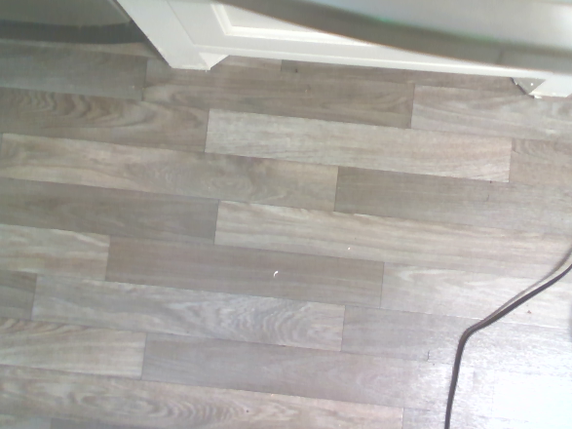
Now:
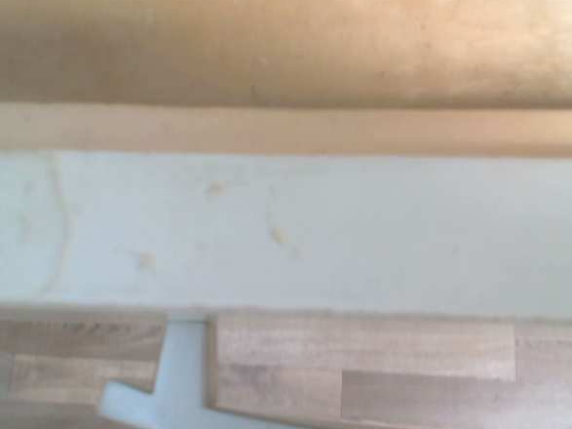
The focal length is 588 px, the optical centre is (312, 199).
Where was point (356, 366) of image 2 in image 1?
[352, 162]
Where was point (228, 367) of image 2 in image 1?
[224, 157]
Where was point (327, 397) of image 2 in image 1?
[322, 190]
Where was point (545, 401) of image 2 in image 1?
[535, 203]
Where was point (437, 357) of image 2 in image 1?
[433, 158]
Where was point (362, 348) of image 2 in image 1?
[360, 146]
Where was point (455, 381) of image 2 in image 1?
[449, 181]
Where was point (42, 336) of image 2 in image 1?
[31, 116]
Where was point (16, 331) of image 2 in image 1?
[3, 109]
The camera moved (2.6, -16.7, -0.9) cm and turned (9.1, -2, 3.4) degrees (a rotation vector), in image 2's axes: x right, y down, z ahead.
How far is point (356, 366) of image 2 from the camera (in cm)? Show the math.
In image 1: (352, 162)
Lens distortion: small
Without the rotation = (352, 162) rotated by (-9.1, 2, -3.4) degrees = (373, 253)
Parallax in y = 253 − 366 = -113 px
Pixels from centre = 253 − 199 = 54 px
Depth = (focal length × move down − pixels from centre × move ahead) / parallax = (588 × (-16.7) − 54 × (-0.9)) / (-113) = (-9819.6 − (-48.6)) / (-113) = -9771 / (-113) = 86.5 cm
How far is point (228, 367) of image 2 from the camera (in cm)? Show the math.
In image 1: (224, 157)
Lens distortion: small
Without the rotation = (224, 157) rotated by (-9.1, 2, -3.4) degrees = (245, 255)
Parallax in y = 255 − 367 = -112 px
Pixels from centre = 255 − 199 = 56 px
Depth = (focal length × move down − pixels from centre × move ahead) / parallax = (588 × (-16.7) − 56 × (-0.9)) / (-112) = (-9819.6 − (-50.4)) / (-112) = -9769.2 / (-112) = 87.2 cm
